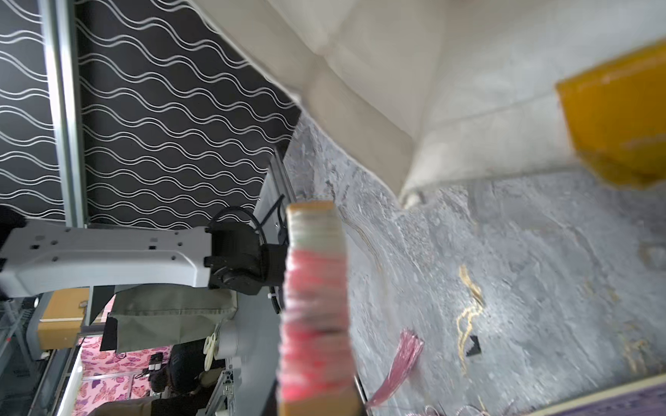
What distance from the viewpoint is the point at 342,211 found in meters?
0.36

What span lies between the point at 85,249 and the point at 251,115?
0.38 meters

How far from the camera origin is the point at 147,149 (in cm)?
51.9

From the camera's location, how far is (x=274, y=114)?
57.2 centimetres

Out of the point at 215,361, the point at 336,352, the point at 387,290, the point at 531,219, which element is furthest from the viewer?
the point at 215,361

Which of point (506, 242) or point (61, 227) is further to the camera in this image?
point (61, 227)

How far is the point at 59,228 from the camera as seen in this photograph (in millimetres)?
271

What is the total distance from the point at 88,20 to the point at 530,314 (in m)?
0.65

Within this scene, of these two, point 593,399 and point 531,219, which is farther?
point 531,219

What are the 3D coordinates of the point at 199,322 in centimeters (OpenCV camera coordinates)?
(-39.7, 31.7, 73.2)

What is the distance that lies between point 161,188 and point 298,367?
2.119ft

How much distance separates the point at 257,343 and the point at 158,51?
0.57 metres

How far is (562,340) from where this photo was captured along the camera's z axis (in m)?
0.15

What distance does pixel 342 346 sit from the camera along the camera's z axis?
0.08 m

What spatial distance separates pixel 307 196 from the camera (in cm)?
45.4

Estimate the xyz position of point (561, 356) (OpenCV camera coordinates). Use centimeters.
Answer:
(13.0, 8.0, 15.5)

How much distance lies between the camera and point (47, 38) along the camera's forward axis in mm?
360
